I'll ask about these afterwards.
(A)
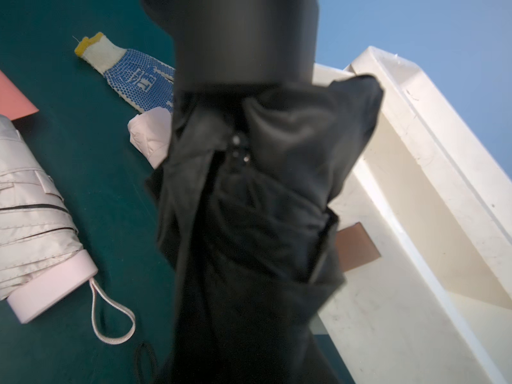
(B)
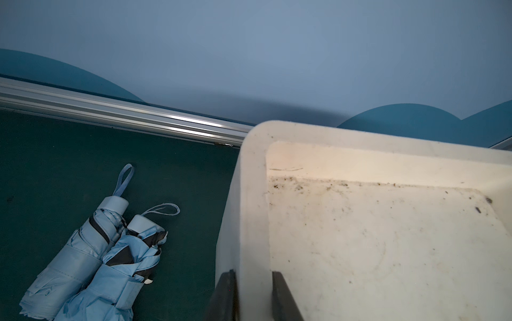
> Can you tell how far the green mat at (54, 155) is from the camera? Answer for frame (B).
Approx. 33.1 cm
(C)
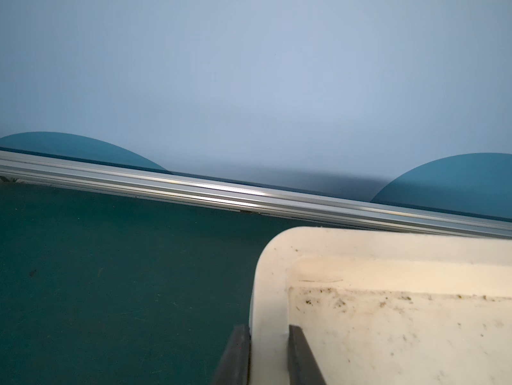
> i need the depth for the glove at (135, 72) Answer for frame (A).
Approx. 34.4 cm
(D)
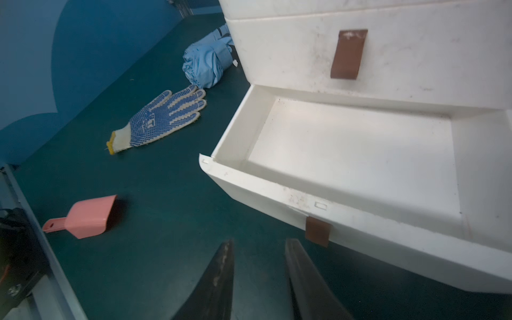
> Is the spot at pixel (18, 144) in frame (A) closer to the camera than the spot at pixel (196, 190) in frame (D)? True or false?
True
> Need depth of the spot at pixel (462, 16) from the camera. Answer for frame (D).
Approx. 11.6 cm
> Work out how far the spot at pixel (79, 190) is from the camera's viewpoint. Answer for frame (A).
Approx. 22.3 cm
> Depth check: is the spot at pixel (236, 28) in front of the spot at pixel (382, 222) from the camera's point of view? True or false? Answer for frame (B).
False
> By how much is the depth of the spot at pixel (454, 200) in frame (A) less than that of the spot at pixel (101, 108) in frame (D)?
33.4 cm
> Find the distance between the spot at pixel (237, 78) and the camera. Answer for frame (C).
Approx. 28.1 cm
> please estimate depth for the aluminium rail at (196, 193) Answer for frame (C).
Approx. 38.5 cm
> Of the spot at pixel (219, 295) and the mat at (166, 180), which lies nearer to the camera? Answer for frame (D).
The spot at pixel (219, 295)
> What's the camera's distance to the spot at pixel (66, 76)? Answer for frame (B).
Approx. 31.8 cm
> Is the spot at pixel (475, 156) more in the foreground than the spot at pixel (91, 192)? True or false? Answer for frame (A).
False
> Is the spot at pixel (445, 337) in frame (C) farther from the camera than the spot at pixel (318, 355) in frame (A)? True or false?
True
